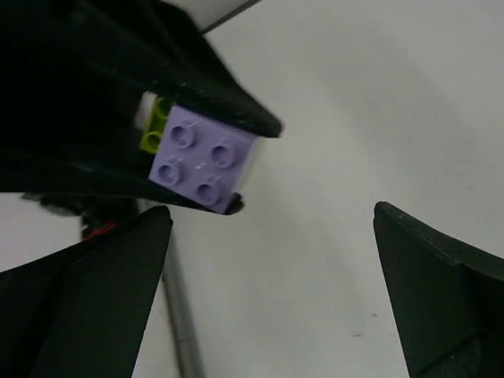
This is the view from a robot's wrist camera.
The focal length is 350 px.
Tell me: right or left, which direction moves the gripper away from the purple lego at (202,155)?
right

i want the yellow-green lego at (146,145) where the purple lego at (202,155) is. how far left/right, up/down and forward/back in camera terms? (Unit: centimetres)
right: 3.0 cm, down: 0.5 cm, back: 2.4 cm

